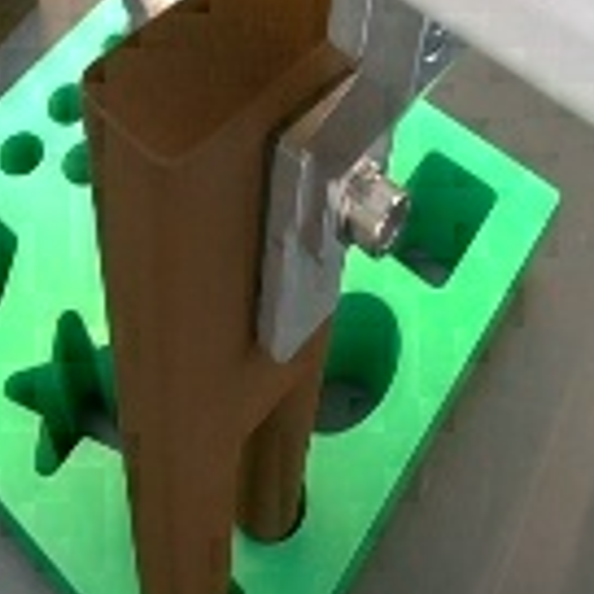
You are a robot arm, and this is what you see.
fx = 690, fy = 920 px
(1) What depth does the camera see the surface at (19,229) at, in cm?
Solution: 29.1 cm
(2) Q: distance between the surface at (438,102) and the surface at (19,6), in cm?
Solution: 25.8 cm
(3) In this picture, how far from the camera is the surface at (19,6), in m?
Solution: 0.423 m
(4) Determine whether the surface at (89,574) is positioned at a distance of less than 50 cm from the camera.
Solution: yes
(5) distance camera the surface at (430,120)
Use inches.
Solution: 13.2 in
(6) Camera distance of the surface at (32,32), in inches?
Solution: 16.7 in
